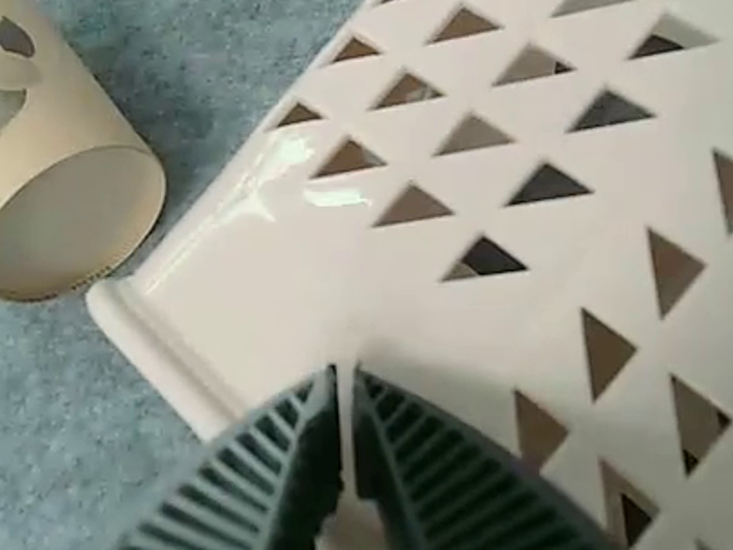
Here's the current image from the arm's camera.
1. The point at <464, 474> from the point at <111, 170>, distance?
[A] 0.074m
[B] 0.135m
B
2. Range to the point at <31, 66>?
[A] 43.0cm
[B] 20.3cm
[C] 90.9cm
B
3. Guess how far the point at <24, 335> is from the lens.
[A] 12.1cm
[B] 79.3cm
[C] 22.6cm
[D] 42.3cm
C
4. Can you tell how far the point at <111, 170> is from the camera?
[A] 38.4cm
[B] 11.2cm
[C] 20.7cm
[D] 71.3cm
C
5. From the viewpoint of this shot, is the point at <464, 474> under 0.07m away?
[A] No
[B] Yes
A
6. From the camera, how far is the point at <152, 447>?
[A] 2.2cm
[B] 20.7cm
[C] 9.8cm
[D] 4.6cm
B
